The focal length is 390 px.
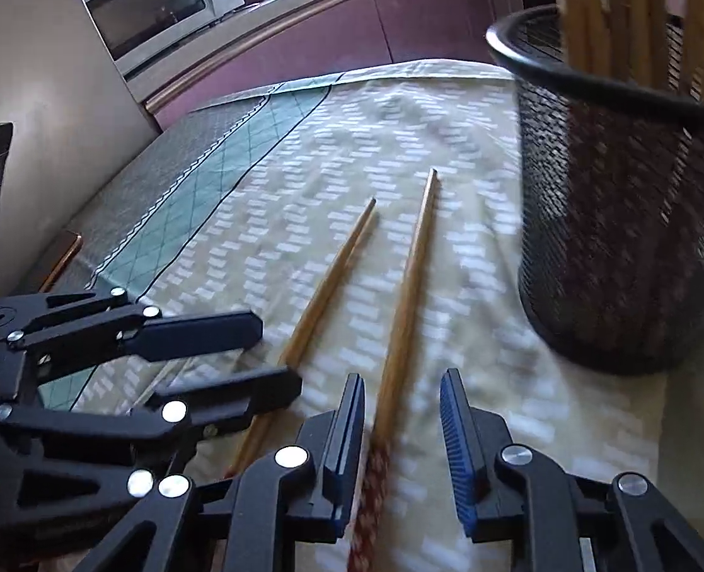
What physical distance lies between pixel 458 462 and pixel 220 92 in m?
0.729

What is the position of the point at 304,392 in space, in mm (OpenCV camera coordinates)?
(-19, 40, 144)

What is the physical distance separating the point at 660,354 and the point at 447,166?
148 mm

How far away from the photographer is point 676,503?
6.7cm

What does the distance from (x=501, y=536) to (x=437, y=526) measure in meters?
0.042

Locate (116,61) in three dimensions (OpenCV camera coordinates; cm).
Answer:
(-50.8, -46.2, 59.8)

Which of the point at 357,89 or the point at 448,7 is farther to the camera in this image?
the point at 448,7

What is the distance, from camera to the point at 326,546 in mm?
104

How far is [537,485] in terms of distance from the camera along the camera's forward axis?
0.062m

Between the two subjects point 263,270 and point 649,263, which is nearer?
point 649,263

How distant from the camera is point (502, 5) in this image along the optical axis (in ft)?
5.293

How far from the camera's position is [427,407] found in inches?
4.87

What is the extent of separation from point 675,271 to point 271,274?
0.560 feet

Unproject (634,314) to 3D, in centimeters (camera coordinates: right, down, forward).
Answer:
(7.7, 0.8, 8.5)

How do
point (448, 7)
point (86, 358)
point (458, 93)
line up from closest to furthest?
point (86, 358)
point (458, 93)
point (448, 7)

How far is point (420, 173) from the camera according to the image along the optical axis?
20.5 centimetres

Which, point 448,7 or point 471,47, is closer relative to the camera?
point 448,7

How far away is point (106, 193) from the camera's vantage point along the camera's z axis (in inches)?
15.45

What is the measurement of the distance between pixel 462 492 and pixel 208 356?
0.442 ft

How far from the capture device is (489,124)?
217 mm

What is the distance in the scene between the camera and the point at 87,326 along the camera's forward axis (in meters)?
0.125

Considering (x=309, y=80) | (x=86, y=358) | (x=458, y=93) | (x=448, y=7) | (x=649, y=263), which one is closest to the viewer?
(x=649, y=263)

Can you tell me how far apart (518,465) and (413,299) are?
9.0 cm
